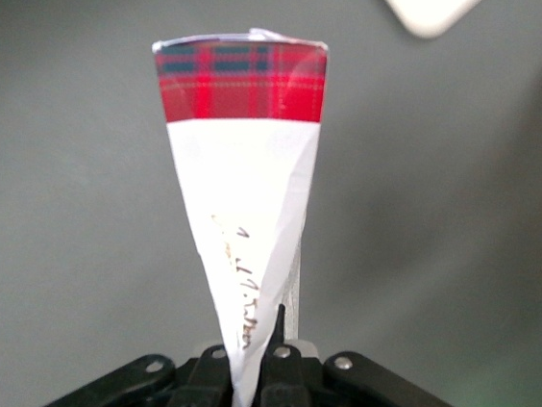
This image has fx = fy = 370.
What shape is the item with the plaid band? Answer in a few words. A cone, tapering downward
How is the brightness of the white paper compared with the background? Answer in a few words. Much brighter, almost overexposed
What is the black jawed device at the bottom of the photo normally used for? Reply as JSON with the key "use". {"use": "gripping and holding objects"}
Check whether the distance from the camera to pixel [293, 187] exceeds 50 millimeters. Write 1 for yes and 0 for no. 1
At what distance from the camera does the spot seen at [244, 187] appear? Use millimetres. ~103 millimeters
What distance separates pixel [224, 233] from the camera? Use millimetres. ~104 millimeters
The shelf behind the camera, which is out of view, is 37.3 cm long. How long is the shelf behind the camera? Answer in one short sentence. The shelf behind the camera is 37.3 cm long.
